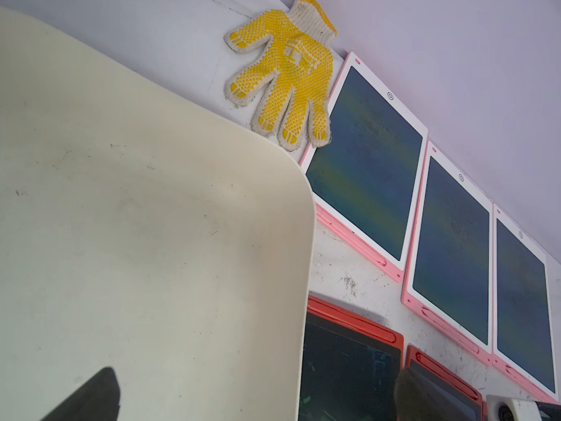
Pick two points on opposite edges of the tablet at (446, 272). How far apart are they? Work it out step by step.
Actual size ≈ 28.7 cm
Endpoints: (446, 335), (447, 159)
Apparent size = sqrt((447 - 446)^2 + (335 - 159)^2) = 176 px
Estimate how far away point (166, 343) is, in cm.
21.3
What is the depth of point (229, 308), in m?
0.242
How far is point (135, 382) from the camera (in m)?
0.198
